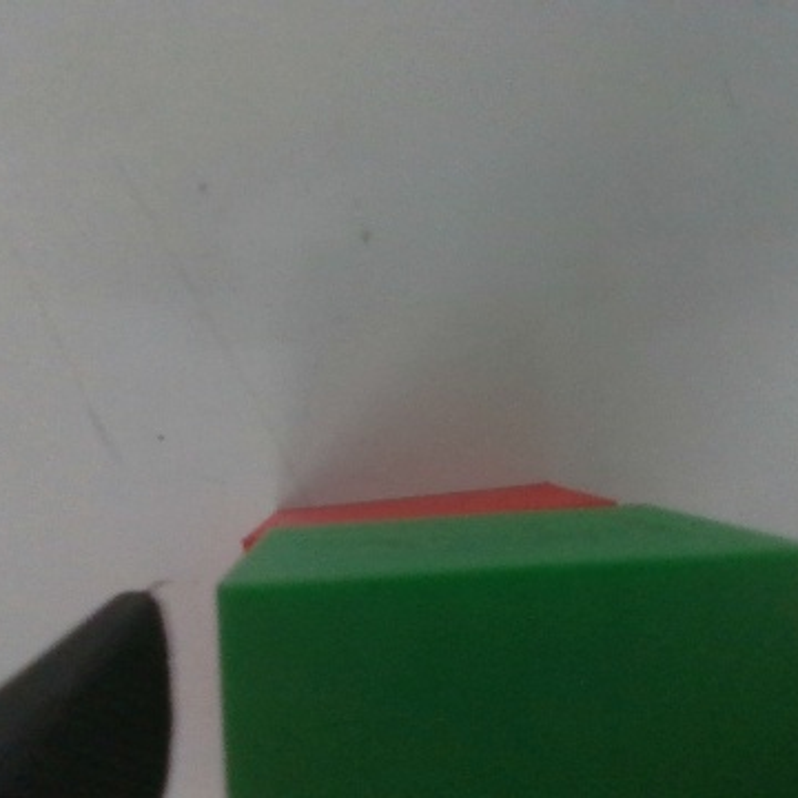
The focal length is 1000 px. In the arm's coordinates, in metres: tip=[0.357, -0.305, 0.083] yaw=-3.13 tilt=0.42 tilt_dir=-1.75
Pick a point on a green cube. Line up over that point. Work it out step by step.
Green cube: at (513, 655)
Going straight down, the gripper lands at: (477, 645)
Error right in the image ≈ 0.000 m
Error up in the image ≈ 0.006 m
Image right, in the arm's axes = (cos(yaw), sin(yaw)) = (cos(-3.13), sin(-3.13)) = (-1.000, -0.012)
Image up, in the arm's axes = (-sin(yaw), cos(yaw)) = (0.012, -1.000)
Move = error right * image right + error up * image up = 0.000 * (-1.000, -0.012) + 0.006 * (0.012, -1.000) = (0.000, -0.006) m
New position = tip + move = (0.357, -0.305) + (0.000, -0.006) = (0.357, -0.311) m
Distance to move = sqrt(0.000^2 + (-0.006)^2) = 0.006 m
Lined up before moving (within 0.02 m)? 0.006 < 0.02, so yes
